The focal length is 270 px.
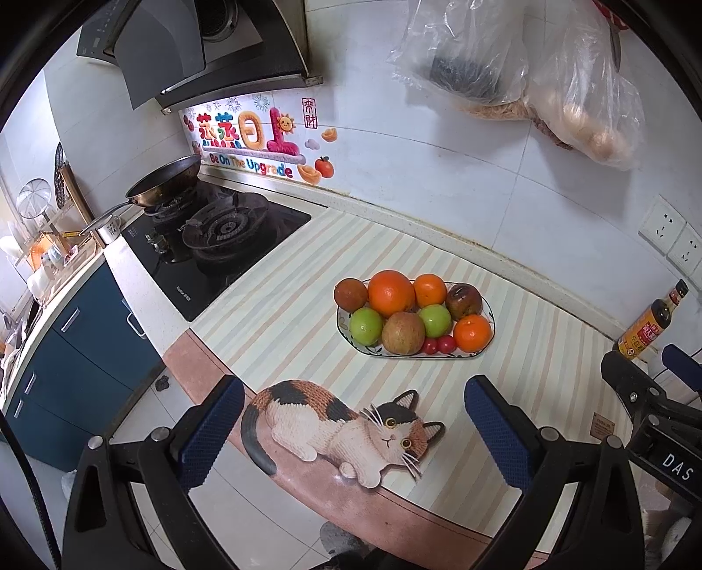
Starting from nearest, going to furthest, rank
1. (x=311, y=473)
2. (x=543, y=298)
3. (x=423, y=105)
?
1. (x=311, y=473)
2. (x=423, y=105)
3. (x=543, y=298)

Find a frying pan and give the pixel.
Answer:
(164, 181)

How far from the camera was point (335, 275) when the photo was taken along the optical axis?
21.61 inches

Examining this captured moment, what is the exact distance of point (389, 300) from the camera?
418 millimetres

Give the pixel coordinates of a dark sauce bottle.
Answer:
(651,321)

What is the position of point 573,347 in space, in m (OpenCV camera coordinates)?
(0.454, 0.101, 0.411)

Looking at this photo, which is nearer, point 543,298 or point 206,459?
point 206,459

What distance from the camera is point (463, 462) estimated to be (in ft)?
1.035

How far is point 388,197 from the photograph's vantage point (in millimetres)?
593

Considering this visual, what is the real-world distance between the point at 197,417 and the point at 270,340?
1.285ft

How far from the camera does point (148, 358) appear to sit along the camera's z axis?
110.3cm

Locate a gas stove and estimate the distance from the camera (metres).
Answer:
(220, 239), 0.603 metres

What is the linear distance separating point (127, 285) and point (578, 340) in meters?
1.138

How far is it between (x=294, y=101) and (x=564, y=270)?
0.719 metres

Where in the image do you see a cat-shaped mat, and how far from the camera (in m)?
[343, 427], 0.362 m

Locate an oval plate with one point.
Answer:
(488,315)

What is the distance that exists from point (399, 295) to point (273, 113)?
1.923 feet

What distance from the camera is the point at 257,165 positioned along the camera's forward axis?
767mm

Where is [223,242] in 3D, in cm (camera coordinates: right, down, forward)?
(-31.8, -13.8, 59.8)

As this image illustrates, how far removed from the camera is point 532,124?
0.293 m

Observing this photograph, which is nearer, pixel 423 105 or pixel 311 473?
pixel 311 473

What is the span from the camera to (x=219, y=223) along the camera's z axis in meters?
0.652
